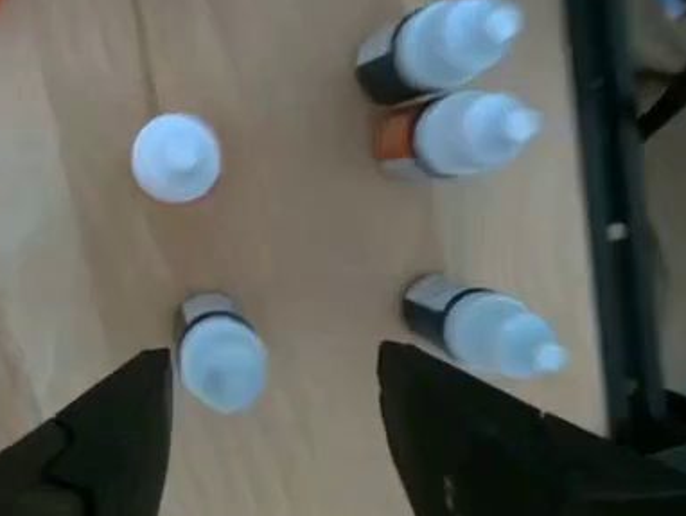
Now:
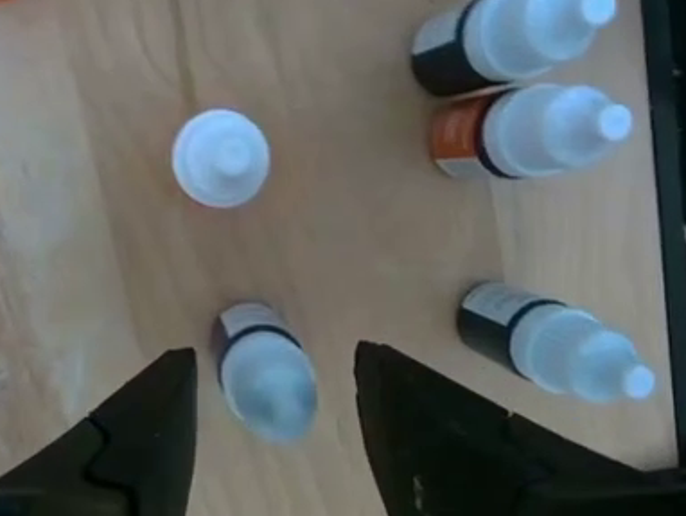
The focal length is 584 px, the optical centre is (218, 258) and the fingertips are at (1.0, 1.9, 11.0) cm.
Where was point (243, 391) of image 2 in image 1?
[198, 369]
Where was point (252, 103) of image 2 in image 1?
[209, 109]
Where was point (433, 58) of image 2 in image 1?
[372, 70]
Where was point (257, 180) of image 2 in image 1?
[210, 178]
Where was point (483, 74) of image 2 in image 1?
[414, 84]
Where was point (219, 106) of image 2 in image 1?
[175, 111]
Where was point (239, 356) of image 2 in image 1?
[196, 339]
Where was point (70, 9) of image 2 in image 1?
[42, 23]
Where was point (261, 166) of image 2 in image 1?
[213, 165]
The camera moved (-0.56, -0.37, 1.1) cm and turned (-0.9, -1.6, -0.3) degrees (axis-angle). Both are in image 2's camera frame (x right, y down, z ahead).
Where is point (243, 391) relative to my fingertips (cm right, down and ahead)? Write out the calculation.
Same point in image 1: (198, 369)
Lens distortion: small
With the camera's turn undone = (198, 369) rotated by (0.9, 1.6, 0.3) degrees = (214, 359)
Shift in y = 359 − 391 = -32 px
Pixels from centre = 359 − 258 = 101 px
Depth = (focal length × move down − pixels from centre × move ahead) / shift = (584 × (-0.37) − 101 × 1.1) / (-32) = (-216.08 − 111.1) / (-32) = -327.18 / (-32) = 10.2 cm
Right of the camera = (x − centre x) × depth / focal length = (243 − 218) × 10.2 / 584 = 0.4 cm
Down from the camera = (y − centre y) × depth / focal length = (391 − 258) × 10.2 / 584 = 2.3 cm
Offset = (right, down, depth) − fingertips = (0.4, 2.3, 10.2) − (1.0, 1.9, 11.0) = (-0.6, 0.4, -0.8) cm
If I closed now, would that point be between the fingertips? yes
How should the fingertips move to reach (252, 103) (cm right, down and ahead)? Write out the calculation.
Same point in image 1: (209, 109)
Lens distortion: small
With the camera's turn undone = (209, 109) rotated by (0.9, 1.6, 0.3) degrees = (226, 99)
Shift in x = 226 − 252 = -26 px
Pixels from centre = 226 − 218 = 8 px
Depth = (focal length × move right − pixels from centre × move ahead) / shift = (584 × (-0.56) − 8 × 1.1) / (-26) = (-327.04 − 8.8) / (-26) = -335.84 / (-26) = 12.9 cm
Right of the camera = (x − centre x) × depth / focal length = (252 − 218) × 12.9 / 584 = 0.8 cm
Down from the camera = (y − centre y) × depth / focal length = (103 − 258) × 12.9 / 584 = -3.4 cm
Offset = (right, down, depth) − fingertips = (0.8, -3.4, 12.9) − (1.0, 1.9, 11.0) = (-0.2, -5.3, 1.9) cm
If I closed now, would that point be between the fingertips? no
